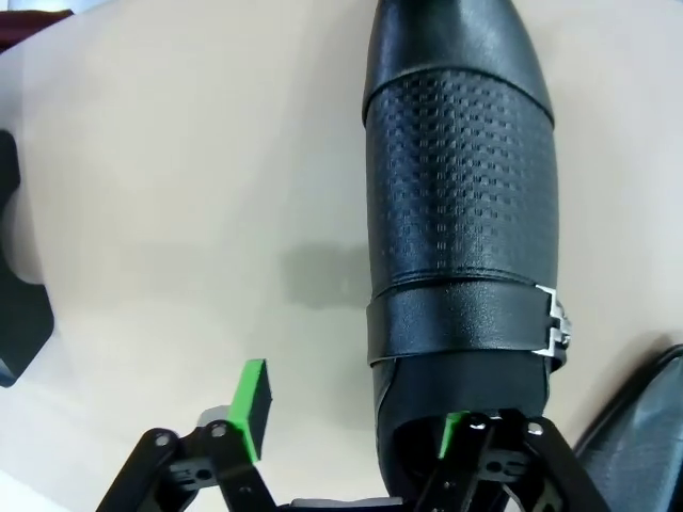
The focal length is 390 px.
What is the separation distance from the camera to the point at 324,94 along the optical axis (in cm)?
17.2

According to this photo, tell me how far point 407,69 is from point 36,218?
0.267 meters

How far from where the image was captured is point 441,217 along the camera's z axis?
12.0 cm

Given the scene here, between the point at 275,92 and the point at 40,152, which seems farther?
the point at 40,152

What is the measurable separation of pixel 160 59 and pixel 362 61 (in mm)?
109

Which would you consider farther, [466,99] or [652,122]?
[652,122]

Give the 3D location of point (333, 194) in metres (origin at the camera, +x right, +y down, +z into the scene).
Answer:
(-0.004, -0.033, 0.190)

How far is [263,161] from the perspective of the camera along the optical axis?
18.8 cm

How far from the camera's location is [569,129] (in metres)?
0.160

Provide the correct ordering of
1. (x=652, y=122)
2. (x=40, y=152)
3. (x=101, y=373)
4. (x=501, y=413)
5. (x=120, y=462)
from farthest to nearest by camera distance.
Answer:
(x=120, y=462)
(x=101, y=373)
(x=40, y=152)
(x=652, y=122)
(x=501, y=413)

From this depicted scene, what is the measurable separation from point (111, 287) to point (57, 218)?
0.214 ft

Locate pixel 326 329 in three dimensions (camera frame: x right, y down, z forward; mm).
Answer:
(-8, 38, 218)

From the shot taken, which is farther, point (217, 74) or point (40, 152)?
point (40, 152)

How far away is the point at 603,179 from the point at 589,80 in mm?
52

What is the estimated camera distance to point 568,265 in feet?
0.607

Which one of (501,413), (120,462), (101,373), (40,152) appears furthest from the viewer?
(120,462)

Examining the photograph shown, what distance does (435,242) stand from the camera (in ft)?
0.393

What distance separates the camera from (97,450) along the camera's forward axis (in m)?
0.313

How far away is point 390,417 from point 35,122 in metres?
0.280

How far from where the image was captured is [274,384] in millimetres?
239

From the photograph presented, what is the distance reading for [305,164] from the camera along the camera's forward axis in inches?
7.32

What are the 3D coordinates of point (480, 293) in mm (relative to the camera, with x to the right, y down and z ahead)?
(42, 10, 112)

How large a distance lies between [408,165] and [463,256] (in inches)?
1.43
